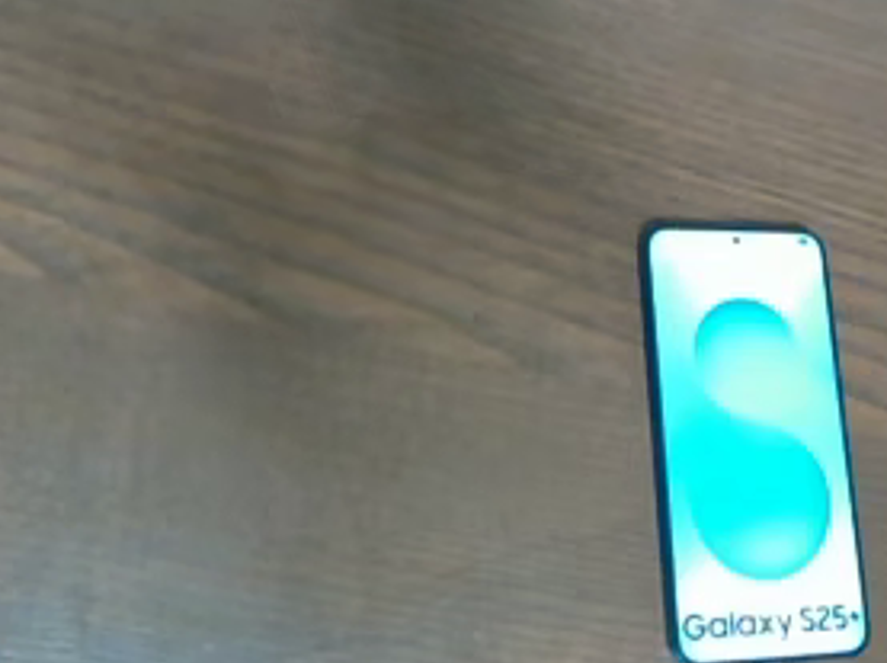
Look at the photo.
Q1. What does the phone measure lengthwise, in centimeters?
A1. 15.8 cm.

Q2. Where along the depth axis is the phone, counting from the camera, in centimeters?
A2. 36.8 cm.

